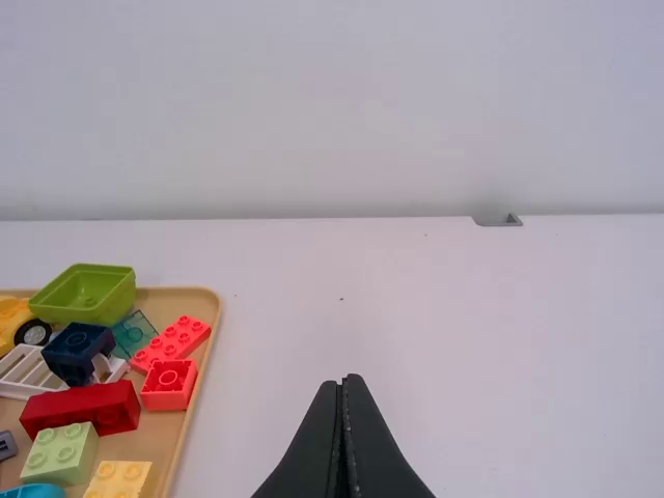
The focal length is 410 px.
In the wrist view, how should the gripper be shifted to sit in line with the yellow block?
A. 13.3 cm left, 15.4 cm down
B. 13.3 cm left, 15.4 cm up
C. 13.3 cm right, 15.4 cm down
D. 13.3 cm right, 15.4 cm up
Answer: A
Range to the yellow block?
A. 11.8 cm
B. 23.9 cm
Answer: B
You're trying to reach the black wheel. Move left or right?
A. left
B. right
Answer: A
how much do we translate the arm in the plane normal to the approach direction to target the tan tray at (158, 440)
A. 12.8 cm right, 16.9 cm down
B. 12.8 cm right, 16.9 cm up
C. 12.8 cm left, 16.9 cm up
D. 12.8 cm left, 16.9 cm down
Answer: D
